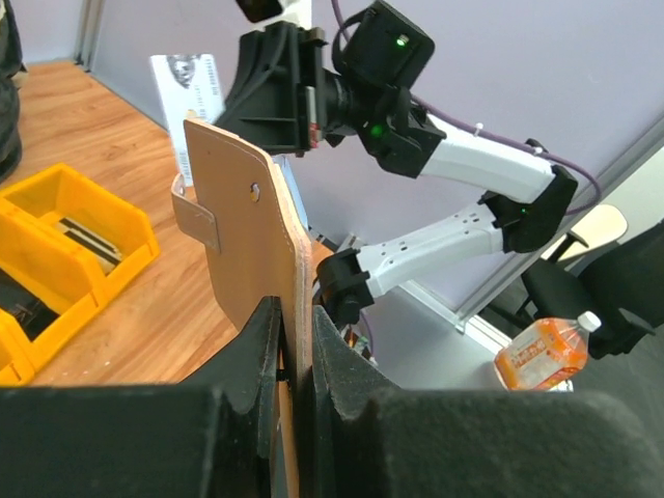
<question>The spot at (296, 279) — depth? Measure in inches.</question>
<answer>4.4 in.</answer>
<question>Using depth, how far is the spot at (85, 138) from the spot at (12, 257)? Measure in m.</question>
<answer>0.328 m.</answer>
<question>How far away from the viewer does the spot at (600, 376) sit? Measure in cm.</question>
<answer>282.6 cm.</answer>
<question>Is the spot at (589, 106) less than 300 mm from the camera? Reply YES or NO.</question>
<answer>NO.</answer>
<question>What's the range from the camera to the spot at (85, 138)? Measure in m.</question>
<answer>0.768 m.</answer>
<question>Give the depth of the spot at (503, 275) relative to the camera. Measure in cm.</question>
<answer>89.8 cm.</answer>
